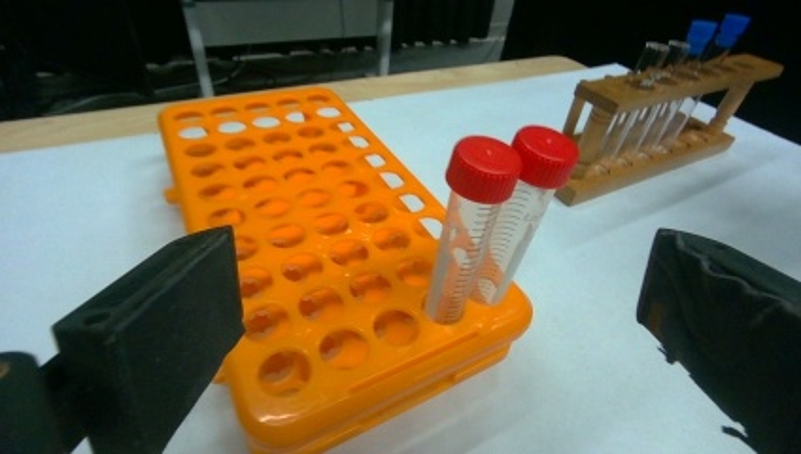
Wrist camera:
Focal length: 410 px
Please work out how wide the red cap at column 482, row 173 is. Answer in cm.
Looks like 1.9 cm.

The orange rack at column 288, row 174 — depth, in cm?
23.4 cm from the camera.

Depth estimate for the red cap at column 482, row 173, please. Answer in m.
Somewhere near 0.115 m.

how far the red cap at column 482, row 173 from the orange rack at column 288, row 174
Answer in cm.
The distance is about 14.8 cm.

